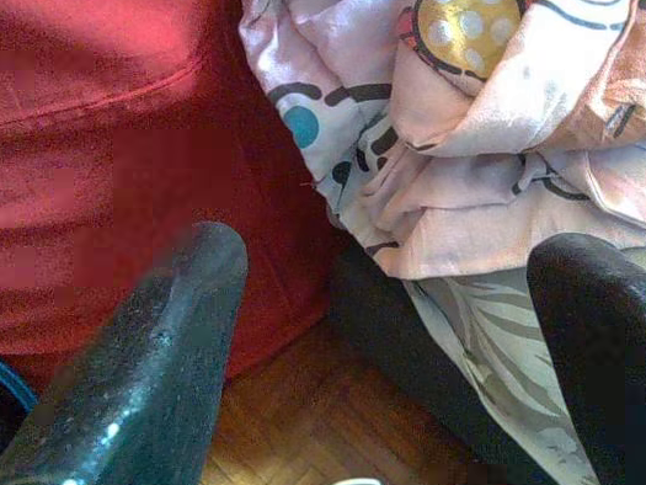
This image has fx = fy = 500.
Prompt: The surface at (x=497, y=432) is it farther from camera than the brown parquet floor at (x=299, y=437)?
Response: no

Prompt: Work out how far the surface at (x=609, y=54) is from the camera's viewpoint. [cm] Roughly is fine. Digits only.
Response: 24

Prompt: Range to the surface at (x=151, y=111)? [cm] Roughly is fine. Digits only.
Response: 32

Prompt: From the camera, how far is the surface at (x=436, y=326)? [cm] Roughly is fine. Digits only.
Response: 44

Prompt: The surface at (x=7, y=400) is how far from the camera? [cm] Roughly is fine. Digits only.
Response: 39

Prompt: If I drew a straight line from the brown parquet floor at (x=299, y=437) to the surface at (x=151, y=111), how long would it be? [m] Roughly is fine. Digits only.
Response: 0.45

